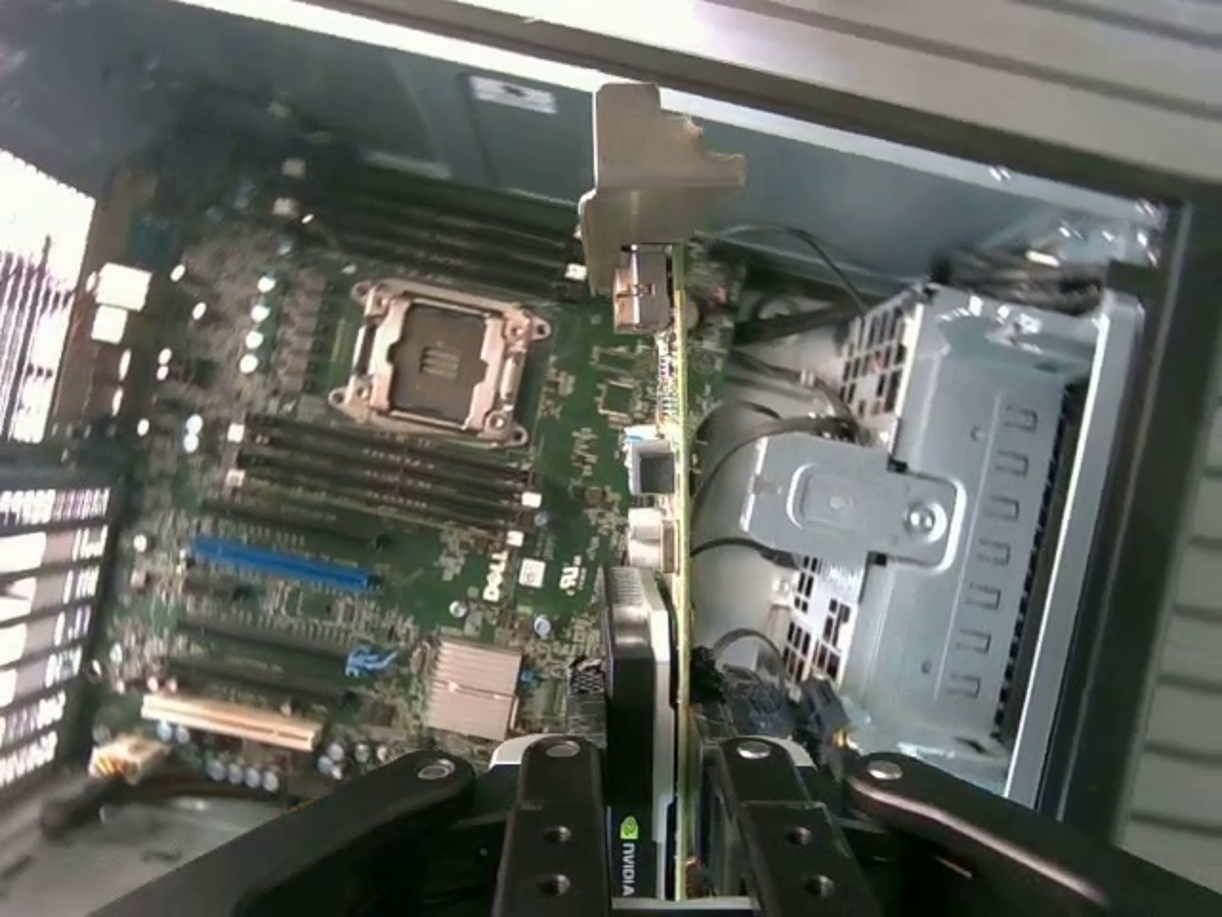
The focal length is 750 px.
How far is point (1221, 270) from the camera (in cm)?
24.4
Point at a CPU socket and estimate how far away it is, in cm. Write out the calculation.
Location: (440, 362)
Edge pixels: (356, 347), (520, 381)
Size in the image = √((520 − 356)² + (381 − 347)²) = 167 px
True size ≈ 8.4 cm
Depth = focal length × true size ÷ size in the image = 750 × 8.4 ÷ 167 = 37.7 cm
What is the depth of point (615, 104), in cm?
13.2
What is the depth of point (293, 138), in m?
0.367
